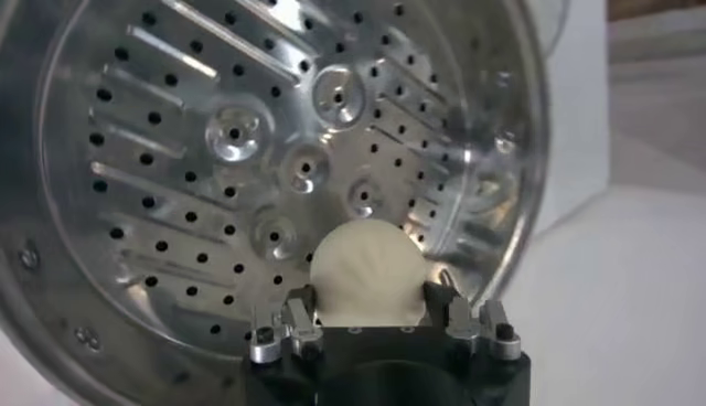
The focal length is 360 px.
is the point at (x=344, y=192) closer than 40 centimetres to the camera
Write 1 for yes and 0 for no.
1

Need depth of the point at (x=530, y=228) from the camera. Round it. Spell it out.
twenty-six centimetres

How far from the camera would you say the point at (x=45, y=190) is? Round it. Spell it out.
eighteen centimetres

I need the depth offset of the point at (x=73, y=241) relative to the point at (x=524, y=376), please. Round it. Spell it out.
five centimetres

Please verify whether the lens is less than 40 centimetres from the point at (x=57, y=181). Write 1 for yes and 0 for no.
1

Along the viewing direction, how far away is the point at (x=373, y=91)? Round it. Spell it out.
twenty-five centimetres

